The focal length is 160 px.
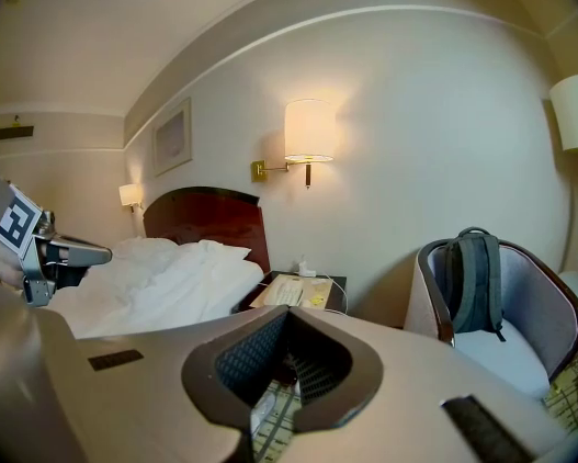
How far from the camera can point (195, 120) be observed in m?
1.123

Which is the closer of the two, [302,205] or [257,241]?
[302,205]

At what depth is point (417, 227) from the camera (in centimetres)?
75.9

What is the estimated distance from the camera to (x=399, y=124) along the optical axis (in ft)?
2.166

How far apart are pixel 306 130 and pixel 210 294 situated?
2.912 ft

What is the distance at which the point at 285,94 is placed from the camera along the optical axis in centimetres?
82.5

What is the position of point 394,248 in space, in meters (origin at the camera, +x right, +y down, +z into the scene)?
(0.586, 0.099, 0.834)

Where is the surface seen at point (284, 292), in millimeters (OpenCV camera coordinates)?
(-21, 302, 797)

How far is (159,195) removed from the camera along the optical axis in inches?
62.20

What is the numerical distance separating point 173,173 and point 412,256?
2051 mm

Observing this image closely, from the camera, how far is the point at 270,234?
111.3 cm

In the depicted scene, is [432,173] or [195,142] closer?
[432,173]

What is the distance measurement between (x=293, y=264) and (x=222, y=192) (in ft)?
2.448

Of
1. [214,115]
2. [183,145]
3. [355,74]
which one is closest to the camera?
[355,74]

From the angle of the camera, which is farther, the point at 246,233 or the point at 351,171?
the point at 246,233

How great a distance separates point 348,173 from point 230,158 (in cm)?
81.0

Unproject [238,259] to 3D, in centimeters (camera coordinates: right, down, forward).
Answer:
(-34.6, 19.5, 110.3)

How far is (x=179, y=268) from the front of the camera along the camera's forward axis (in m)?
0.774

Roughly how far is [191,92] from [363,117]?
4.897ft

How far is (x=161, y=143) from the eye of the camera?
1378 mm

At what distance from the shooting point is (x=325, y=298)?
789mm

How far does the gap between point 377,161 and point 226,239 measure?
1.160 metres

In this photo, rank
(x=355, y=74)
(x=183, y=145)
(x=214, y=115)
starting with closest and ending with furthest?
(x=355, y=74) < (x=214, y=115) < (x=183, y=145)
